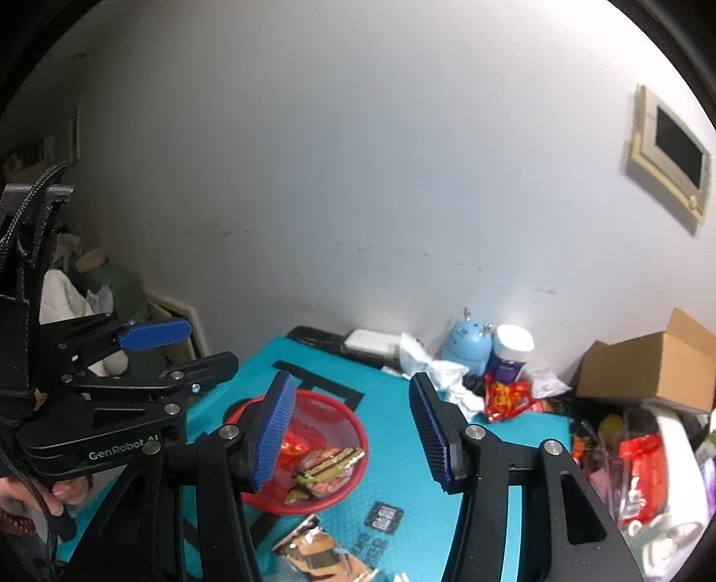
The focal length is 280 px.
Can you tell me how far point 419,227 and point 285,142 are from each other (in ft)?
0.983

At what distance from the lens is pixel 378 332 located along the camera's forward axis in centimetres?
55.8

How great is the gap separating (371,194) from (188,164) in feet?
1.675

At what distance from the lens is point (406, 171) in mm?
399

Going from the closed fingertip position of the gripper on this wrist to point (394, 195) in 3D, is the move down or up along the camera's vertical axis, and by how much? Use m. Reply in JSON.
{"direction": "up", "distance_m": 0.218}

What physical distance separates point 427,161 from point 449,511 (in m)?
0.494

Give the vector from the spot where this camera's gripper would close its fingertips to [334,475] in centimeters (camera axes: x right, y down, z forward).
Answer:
(-1.9, 13.5, 11.1)

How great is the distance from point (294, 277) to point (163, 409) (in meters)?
0.508

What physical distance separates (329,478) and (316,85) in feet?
1.902

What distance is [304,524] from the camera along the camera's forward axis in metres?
0.230

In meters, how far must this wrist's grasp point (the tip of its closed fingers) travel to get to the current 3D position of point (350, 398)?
0.315

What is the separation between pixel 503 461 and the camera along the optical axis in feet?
0.195

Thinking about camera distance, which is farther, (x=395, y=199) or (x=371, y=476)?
(x=395, y=199)

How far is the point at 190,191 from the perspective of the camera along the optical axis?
1.955 feet

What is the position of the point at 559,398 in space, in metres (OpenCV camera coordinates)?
(0.393, 0.176, 0.392)

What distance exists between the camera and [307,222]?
51.1 cm

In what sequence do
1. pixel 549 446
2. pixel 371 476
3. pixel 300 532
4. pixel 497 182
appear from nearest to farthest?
pixel 549 446, pixel 300 532, pixel 371 476, pixel 497 182

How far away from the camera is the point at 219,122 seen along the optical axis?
472mm

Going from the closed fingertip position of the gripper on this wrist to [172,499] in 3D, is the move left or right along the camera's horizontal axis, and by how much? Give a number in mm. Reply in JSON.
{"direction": "left", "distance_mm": 51}

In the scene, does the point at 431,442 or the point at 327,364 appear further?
the point at 327,364

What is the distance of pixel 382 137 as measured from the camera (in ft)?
1.259

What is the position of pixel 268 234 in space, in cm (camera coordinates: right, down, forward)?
(-17.9, -15.2, 55.8)

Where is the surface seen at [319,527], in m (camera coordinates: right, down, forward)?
(-0.036, 0.241, 0.227)

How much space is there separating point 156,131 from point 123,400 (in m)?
0.881

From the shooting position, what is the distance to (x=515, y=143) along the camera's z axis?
30.7 cm

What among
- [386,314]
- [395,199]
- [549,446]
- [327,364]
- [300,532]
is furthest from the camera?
[386,314]

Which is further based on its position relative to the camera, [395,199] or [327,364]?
[327,364]
